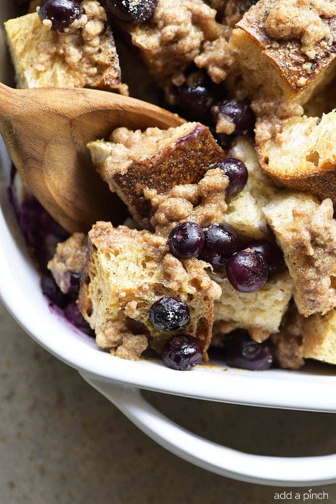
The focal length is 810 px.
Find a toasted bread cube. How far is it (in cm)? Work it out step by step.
Pixel: (140, 286)
Opposite edges: (85, 266), (212, 315)
Size in the image = √((212 − 85)² + (315 − 266)²) = 136 px
Real size ≈ 4.2 cm
Depth = focal length × real size / size in the image = 810 × 4.2 / 136 = 25.0 cm
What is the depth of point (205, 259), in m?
0.252
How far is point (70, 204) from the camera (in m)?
0.272
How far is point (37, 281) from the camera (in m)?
0.282
